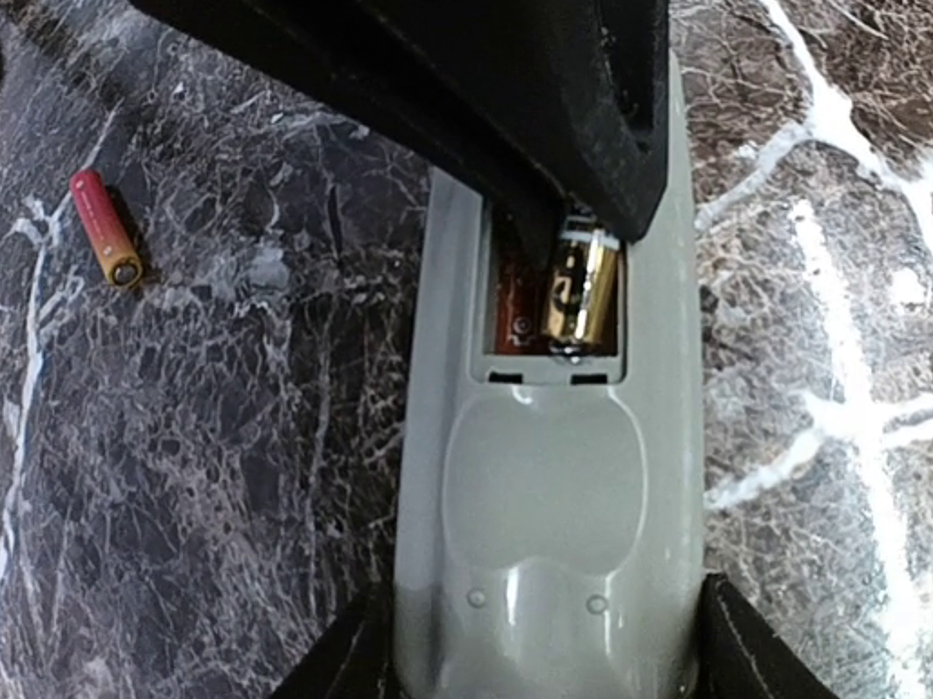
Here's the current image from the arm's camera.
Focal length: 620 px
Would the small red cylindrical battery located at <122, 268> be right of centre in a horizontally flipped copy of this image? Yes.
In a list sorted by increasing x-coordinate, would an object exactly at the image centre come before or after the small red cylindrical battery located at <122, 268>? After.
